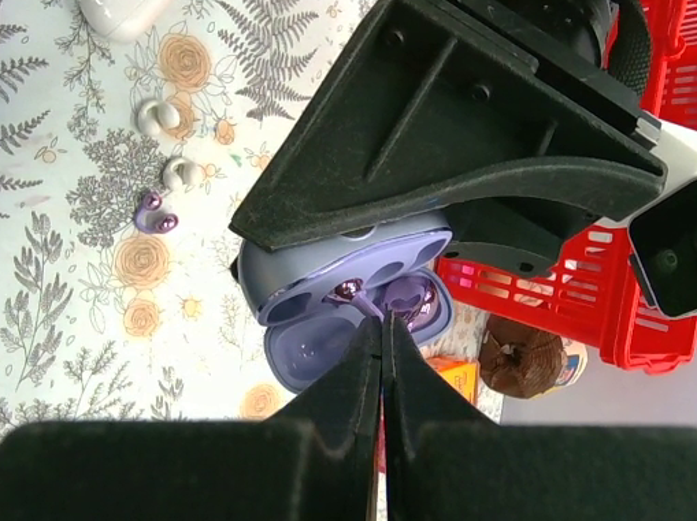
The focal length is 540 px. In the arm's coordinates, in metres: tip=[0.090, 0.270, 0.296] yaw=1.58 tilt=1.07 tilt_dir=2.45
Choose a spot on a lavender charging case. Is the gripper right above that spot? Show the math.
Lavender charging case: pixel (288, 283)
Spot straight below the gripper: (42, 247)
Offset right in the picture ≈ -0.025 m, after correcting for the viewing angle (in raw pixels, the point is right of the landing spot)
Offset up in the picture ≈ 0.014 m, after correcting for the viewing angle (in raw pixels, the point is below the landing spot)
Picture right, in the arm's axes = (cos(yaw), sin(yaw)) = (cos(1.58), sin(1.58)) = (-0.009, 1.000)
Picture up, in the arm's axes = (-sin(yaw), cos(yaw)) = (-1.000, -0.009)
Move = offset right * picture right + offset up * picture up = -0.025 * (-0.009, 1.000) + 0.014 * (-1.000, -0.009) = (-0.014, -0.025) m
Goal = tip + move = (0.090, 0.270) + (-0.014, -0.025) = (0.076, 0.245) m
Length of the move = sqrt((-0.014)^2 + (-0.025)^2) = 0.029 m
Lined up (within 0.02 m)? 0.029 >= 0.02, so no
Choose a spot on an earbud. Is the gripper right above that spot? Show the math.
Earbud: pixel (158, 116)
Spot straight below the gripper: (42, 247)
Offset right in the picture ≈ 0.076 m
Offset up in the picture ≈ 0.086 m
Picture right, in the arm's axes = (cos(yaw), sin(yaw)) = (cos(1.58), sin(1.58)) = (-0.009, 1.000)
Picture up, in the arm's axes = (-sin(yaw), cos(yaw)) = (-1.000, -0.009)
Move = offset right * picture right + offset up * picture up = 0.076 * (-0.009, 1.000) + 0.086 * (-1.000, -0.009) = (-0.087, 0.075) m
Goal = tip + move = (0.090, 0.270) + (-0.087, 0.075) = (0.003, 0.345) m
Length of the move = sqrt((-0.087)^2 + 0.075^2) = 0.115 m
Lined up (within 0.02 m)? 0.115 >= 0.02, so no
